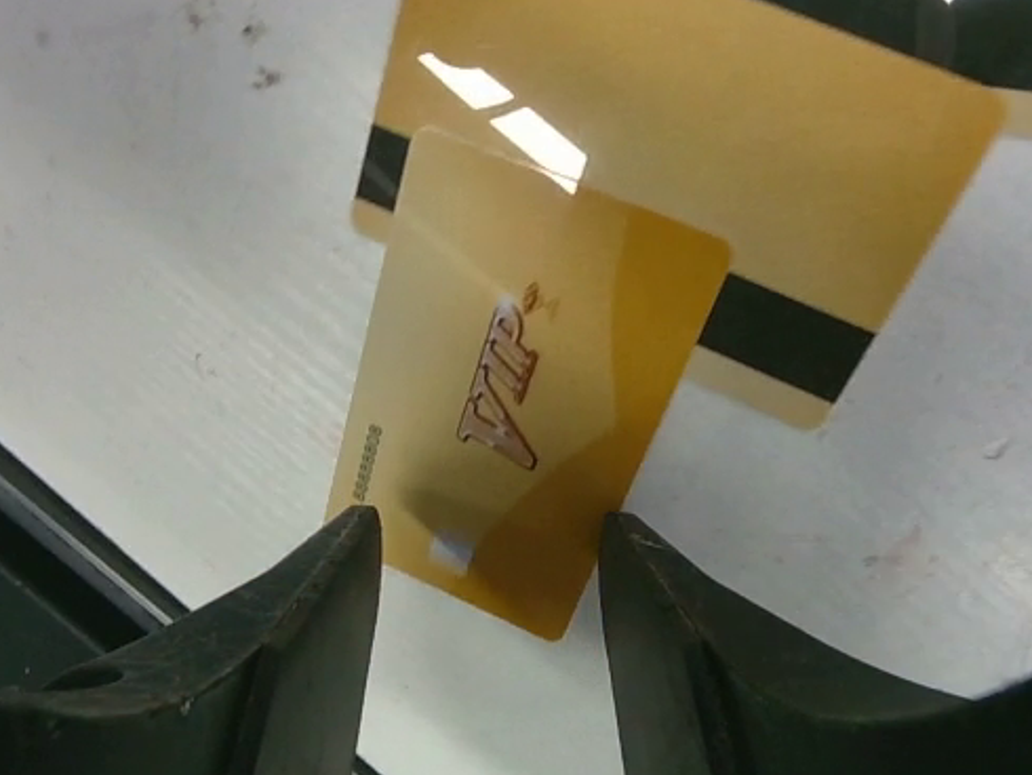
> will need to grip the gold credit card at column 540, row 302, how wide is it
5.3 cm
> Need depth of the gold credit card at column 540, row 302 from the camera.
13.7 cm
